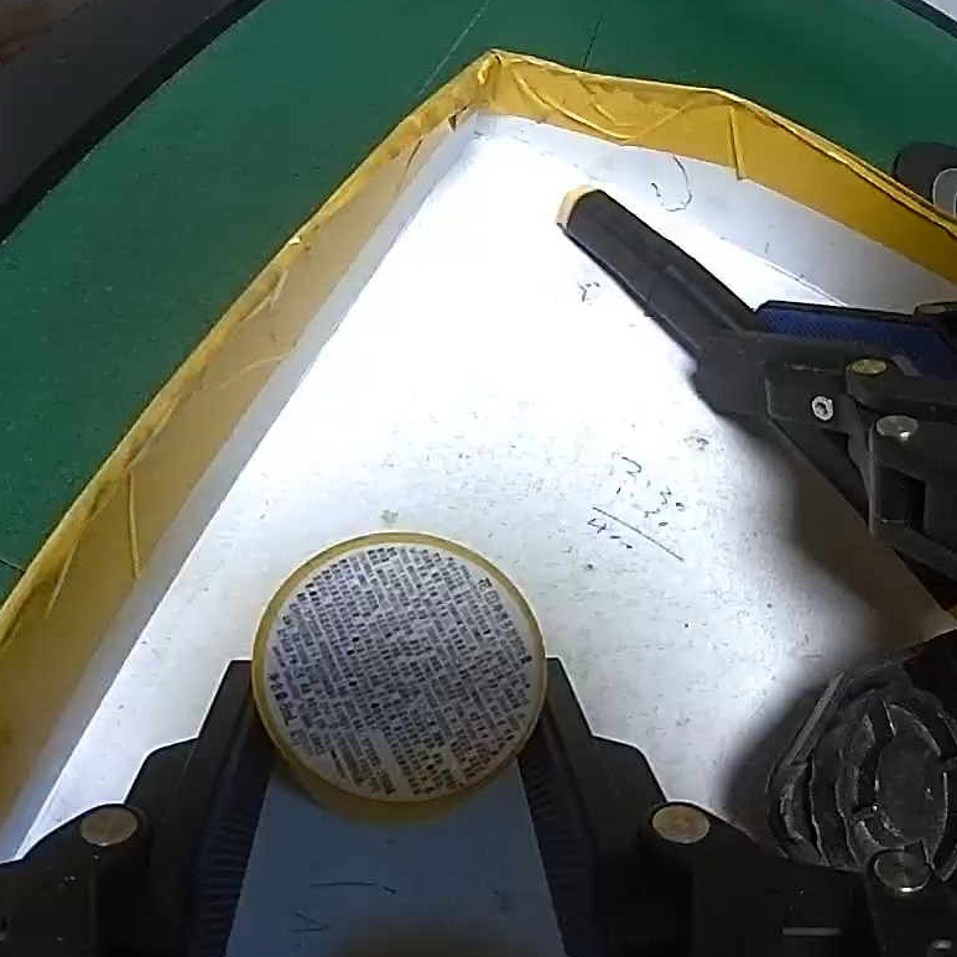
| width (the yellow jar) | 39 millimetres |
| nearest pick (the yellow jar, the white tray) | The yellow jar |
| est. distance the yellow jar seen at (401, 669) to the white tray seen at (529, 412) | 81 millimetres |
